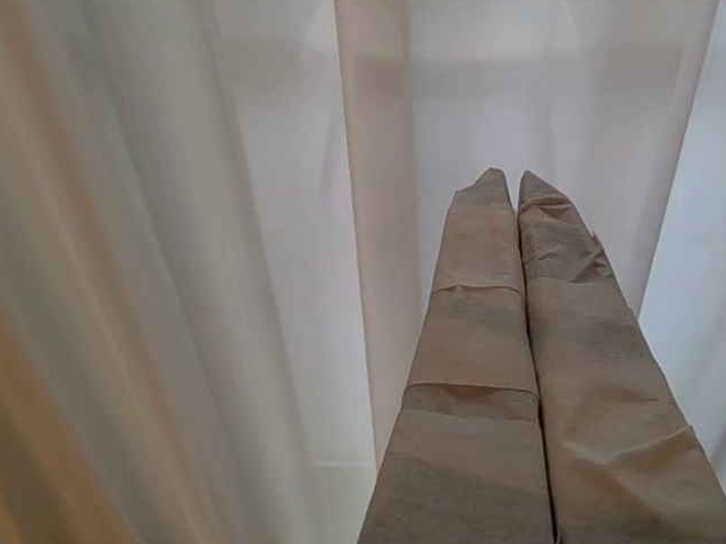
The point at (301, 521) or the point at (394, 63): which one is farther away from the camera?
Answer: point at (301, 521)
The point at (297, 462) or the point at (257, 254): which one is farther away from the camera?
Answer: point at (297, 462)
The point at (38, 80) or the point at (78, 406): which one is farther away from the camera?
Answer: point at (78, 406)
Along the viewing direction, how far away is the point at (16, 160)? Report lengths in centimeters. Number only.
Answer: 61.4
